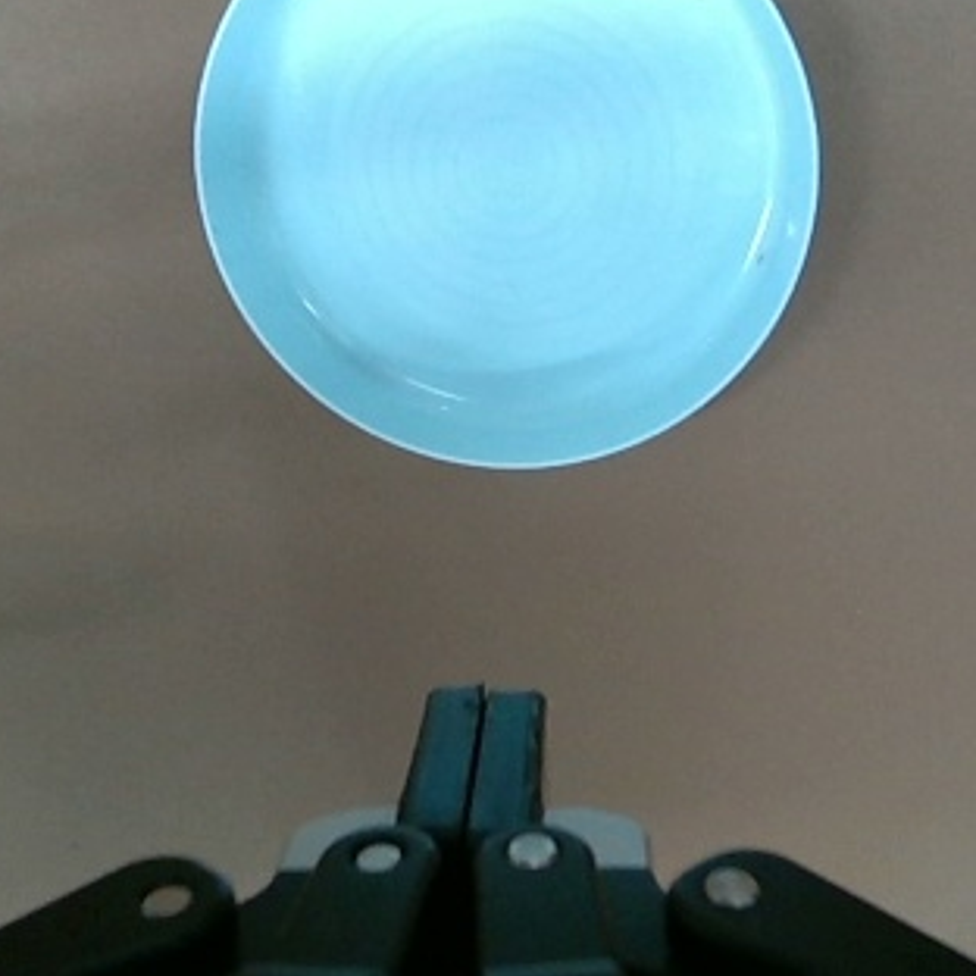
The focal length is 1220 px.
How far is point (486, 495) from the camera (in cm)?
40.8
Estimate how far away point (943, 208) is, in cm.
36.2
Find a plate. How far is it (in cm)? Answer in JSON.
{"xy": [511, 154], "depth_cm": 36.9}
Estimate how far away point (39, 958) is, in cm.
10.0
